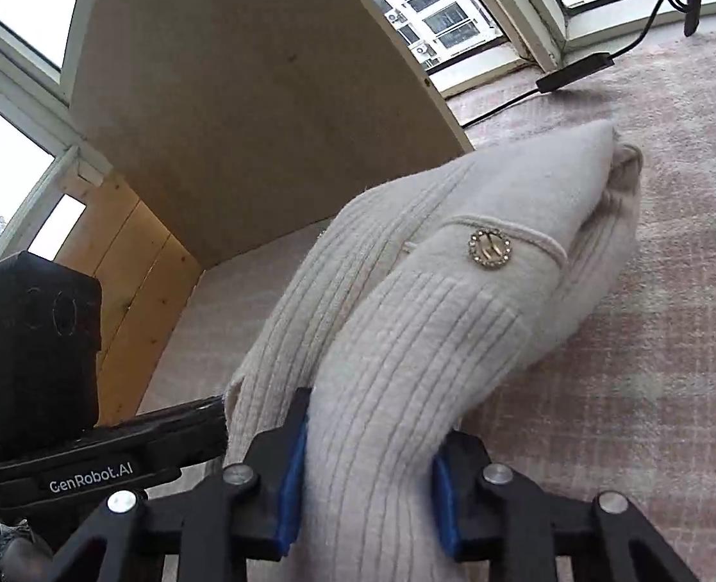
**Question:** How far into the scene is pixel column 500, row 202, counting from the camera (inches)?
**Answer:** 4.4

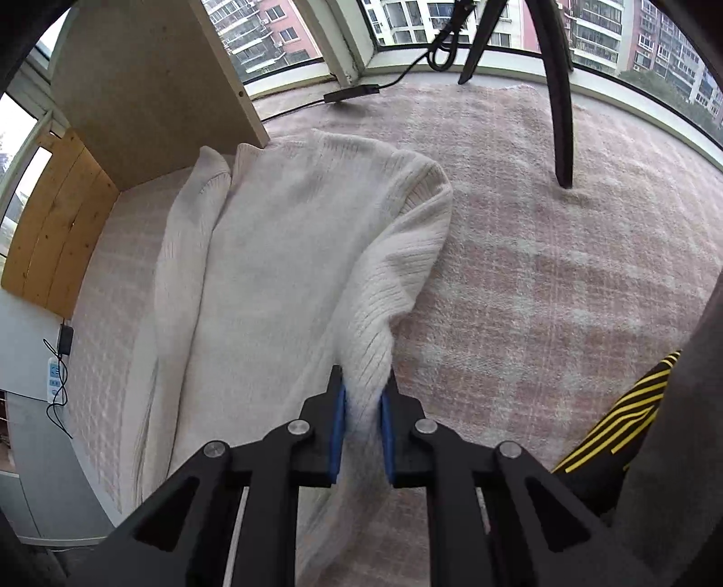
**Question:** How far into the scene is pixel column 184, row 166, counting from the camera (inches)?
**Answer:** 12.6

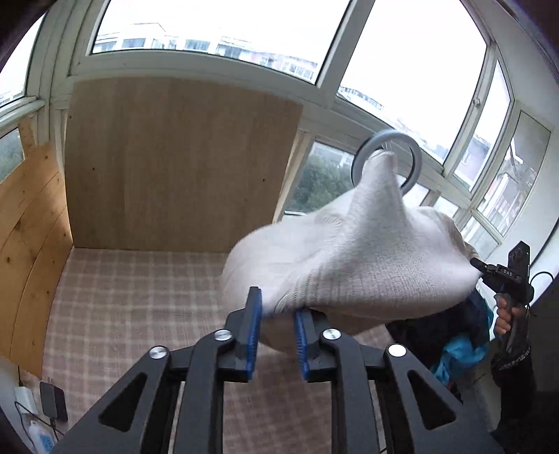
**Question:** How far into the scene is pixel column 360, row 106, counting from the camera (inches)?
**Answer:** 21.8

